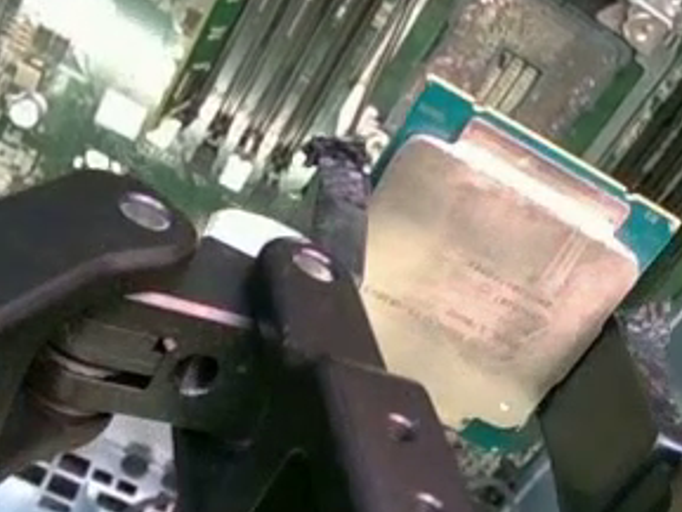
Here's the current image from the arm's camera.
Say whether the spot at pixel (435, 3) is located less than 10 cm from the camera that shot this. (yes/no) No.
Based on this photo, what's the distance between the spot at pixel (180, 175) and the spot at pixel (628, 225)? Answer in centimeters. 18.7
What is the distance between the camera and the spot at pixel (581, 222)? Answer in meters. 0.141
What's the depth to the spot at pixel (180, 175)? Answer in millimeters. 303
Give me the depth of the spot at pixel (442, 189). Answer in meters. 0.141
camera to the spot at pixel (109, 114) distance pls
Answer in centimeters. 29.6
